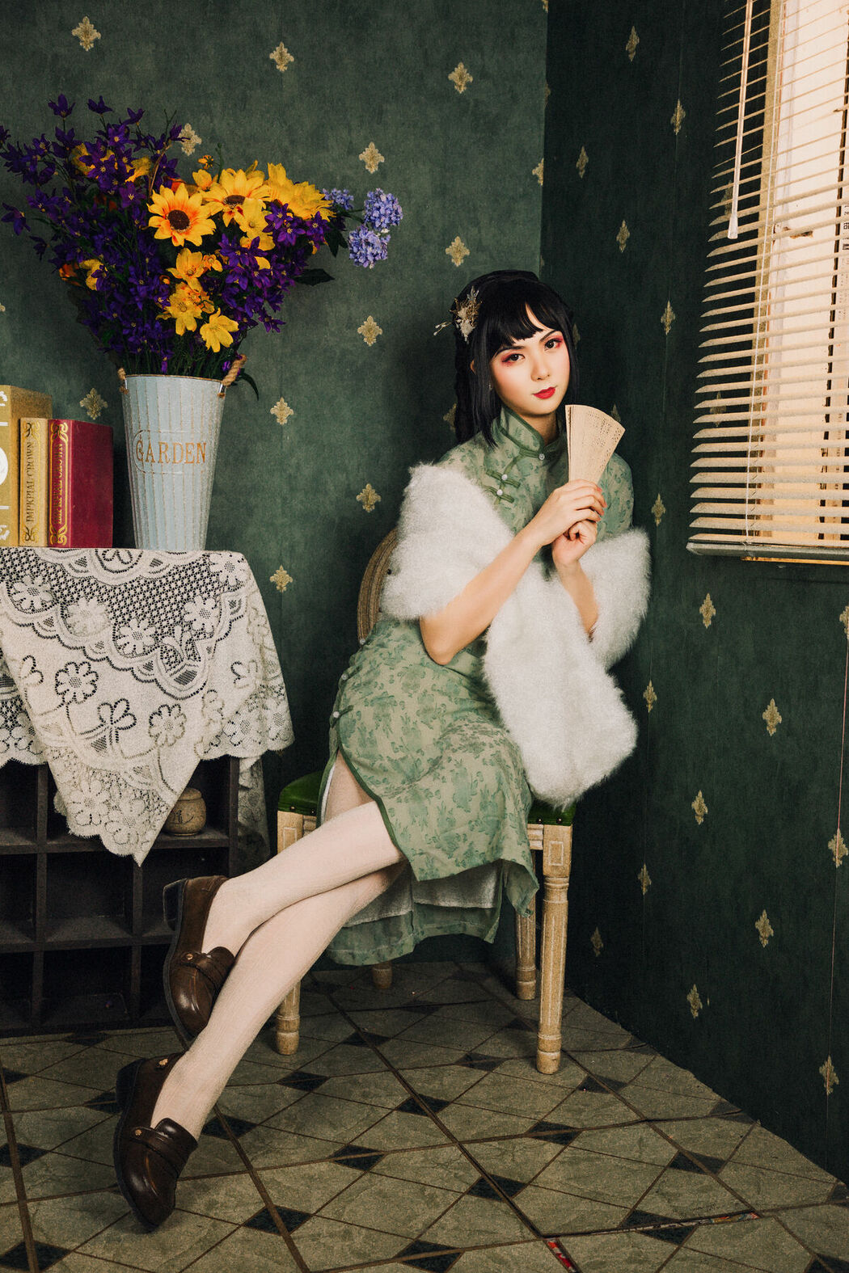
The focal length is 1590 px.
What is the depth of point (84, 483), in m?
2.718
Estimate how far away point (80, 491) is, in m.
2.718
